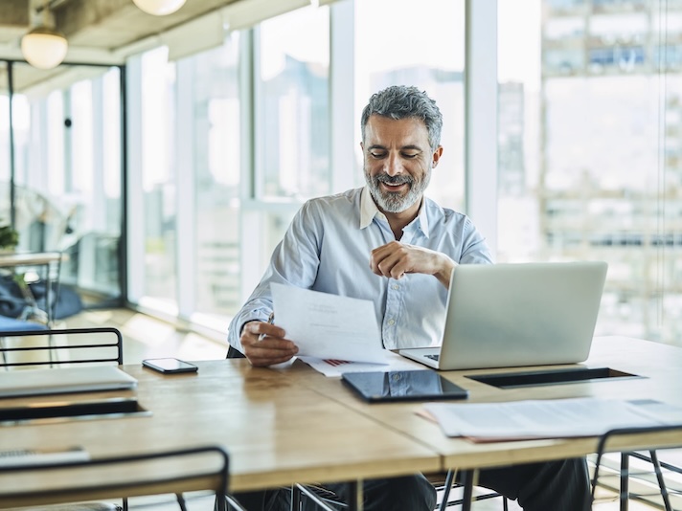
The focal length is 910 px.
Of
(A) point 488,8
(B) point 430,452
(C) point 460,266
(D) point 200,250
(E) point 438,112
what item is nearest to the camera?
(B) point 430,452

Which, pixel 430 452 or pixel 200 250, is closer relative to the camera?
pixel 430 452

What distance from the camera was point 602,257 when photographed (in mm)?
4017

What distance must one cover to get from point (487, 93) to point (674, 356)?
7.15ft

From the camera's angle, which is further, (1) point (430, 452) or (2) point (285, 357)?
(2) point (285, 357)

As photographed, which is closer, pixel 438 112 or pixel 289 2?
pixel 438 112

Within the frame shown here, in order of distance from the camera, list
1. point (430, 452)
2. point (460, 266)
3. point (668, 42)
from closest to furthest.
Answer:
1. point (430, 452)
2. point (460, 266)
3. point (668, 42)

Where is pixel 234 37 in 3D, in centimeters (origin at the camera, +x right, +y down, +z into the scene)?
(-87, -178, 738)

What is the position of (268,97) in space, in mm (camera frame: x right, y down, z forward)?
(-557, -1221, 6970)

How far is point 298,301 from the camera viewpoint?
6.53ft

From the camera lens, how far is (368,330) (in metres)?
1.99

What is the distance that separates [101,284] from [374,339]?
8.23 meters

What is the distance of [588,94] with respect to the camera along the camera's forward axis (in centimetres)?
406

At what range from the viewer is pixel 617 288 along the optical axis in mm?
3700

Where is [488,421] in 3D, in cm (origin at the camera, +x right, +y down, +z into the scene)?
(25, 28, 153)

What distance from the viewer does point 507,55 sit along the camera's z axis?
430 centimetres

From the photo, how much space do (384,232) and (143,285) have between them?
7.41 meters

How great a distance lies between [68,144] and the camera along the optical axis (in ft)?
31.1

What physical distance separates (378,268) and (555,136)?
2.34 meters

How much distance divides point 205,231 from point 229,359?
6.07m

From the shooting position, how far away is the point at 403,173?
260 centimetres

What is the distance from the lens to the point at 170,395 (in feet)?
5.85

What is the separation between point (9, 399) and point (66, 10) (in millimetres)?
8064
